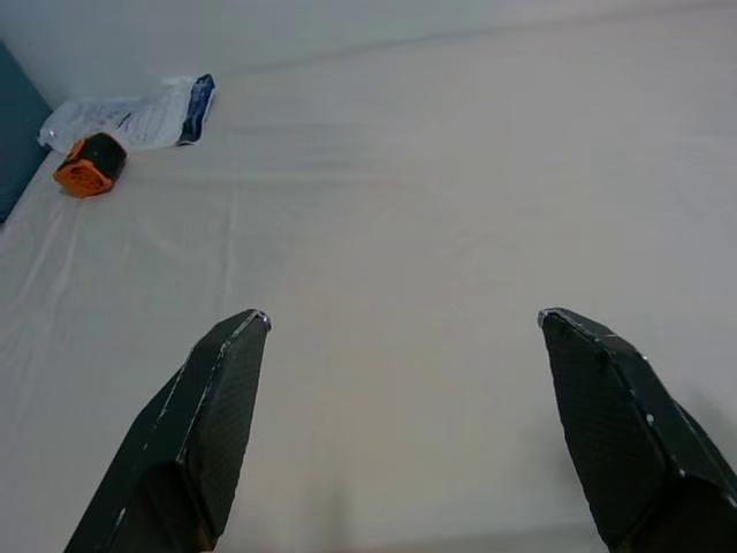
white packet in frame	True.
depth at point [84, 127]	881 mm.
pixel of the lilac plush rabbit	Not in view.
